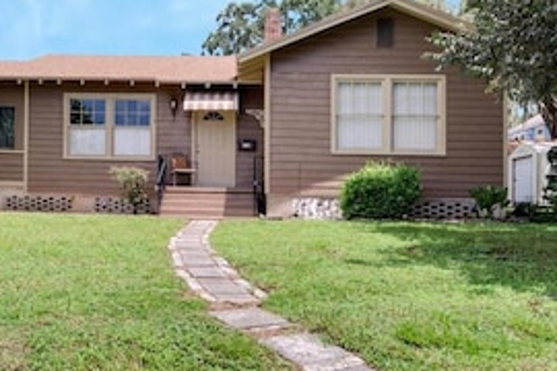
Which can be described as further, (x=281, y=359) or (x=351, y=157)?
(x=351, y=157)

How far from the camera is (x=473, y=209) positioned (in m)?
13.1

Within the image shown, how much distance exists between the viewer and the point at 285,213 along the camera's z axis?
42.3 ft

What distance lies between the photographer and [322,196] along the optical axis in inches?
512

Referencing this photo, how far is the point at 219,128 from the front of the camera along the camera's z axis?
1486 centimetres

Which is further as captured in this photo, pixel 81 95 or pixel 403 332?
pixel 81 95

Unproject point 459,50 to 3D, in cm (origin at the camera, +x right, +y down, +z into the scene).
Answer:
(297, -227, 1039)

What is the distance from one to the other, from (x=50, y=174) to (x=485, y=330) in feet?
40.8

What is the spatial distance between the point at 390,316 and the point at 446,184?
9.23 meters

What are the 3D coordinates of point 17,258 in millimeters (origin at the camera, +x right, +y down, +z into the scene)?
(-2813, 786, 6145)

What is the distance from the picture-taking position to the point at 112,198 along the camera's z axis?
14390mm

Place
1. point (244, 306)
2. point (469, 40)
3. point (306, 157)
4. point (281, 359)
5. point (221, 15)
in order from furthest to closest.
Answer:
1. point (221, 15)
2. point (306, 157)
3. point (469, 40)
4. point (244, 306)
5. point (281, 359)

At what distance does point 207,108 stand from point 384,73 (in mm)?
4060

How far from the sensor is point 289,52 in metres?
13.0

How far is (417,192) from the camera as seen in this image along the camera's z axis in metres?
12.3

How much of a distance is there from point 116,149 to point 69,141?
47.5 inches

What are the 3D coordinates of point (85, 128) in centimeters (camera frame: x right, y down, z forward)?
(-489, -143, 1456)

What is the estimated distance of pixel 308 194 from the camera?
42.6 ft

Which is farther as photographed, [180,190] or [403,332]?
[180,190]

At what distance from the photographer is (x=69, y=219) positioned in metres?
10.7

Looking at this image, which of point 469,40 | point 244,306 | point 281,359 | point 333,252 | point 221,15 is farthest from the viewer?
point 221,15

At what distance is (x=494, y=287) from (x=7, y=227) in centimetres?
703

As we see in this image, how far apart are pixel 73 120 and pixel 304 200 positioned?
6.21 m
